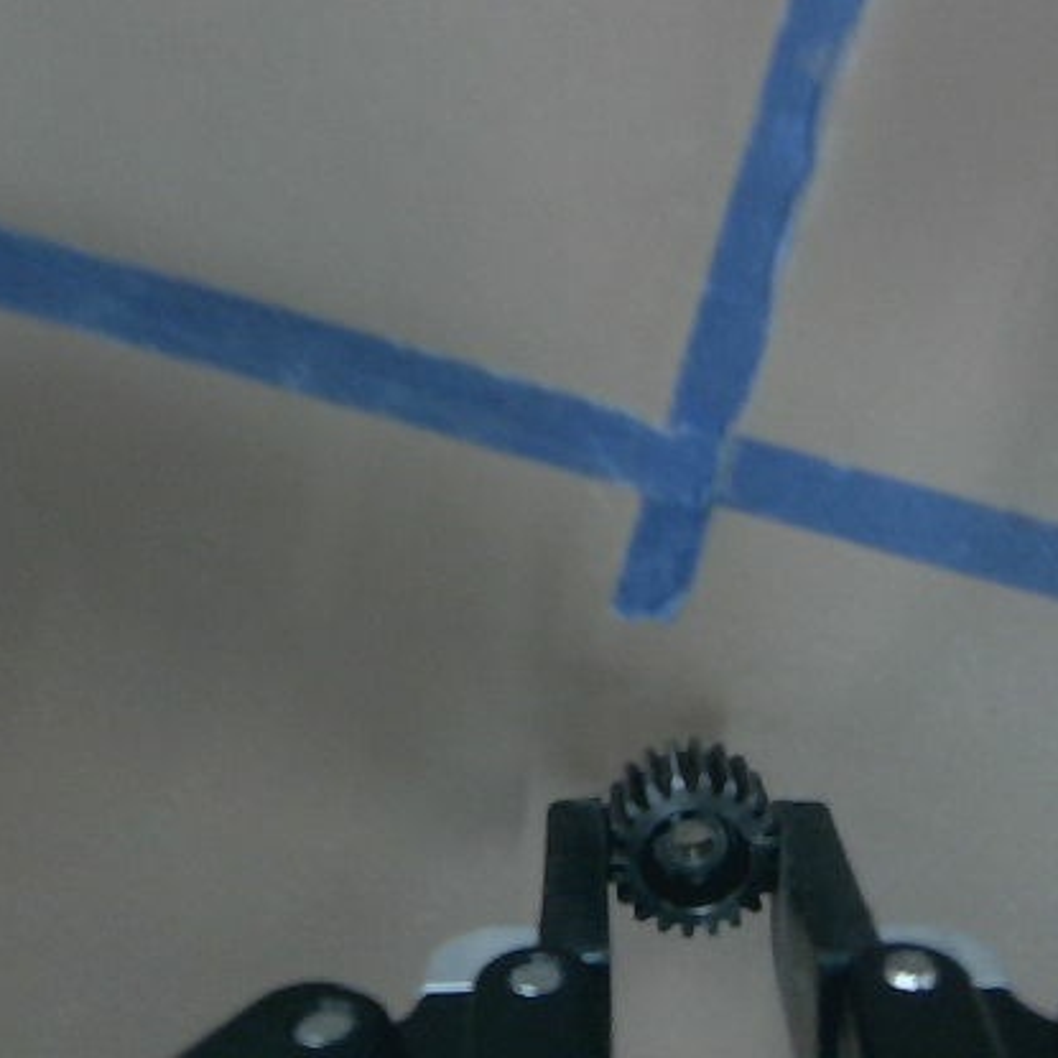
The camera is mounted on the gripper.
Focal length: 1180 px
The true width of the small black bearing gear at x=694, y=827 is 20 mm.
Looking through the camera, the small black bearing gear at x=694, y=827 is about 147 mm away.
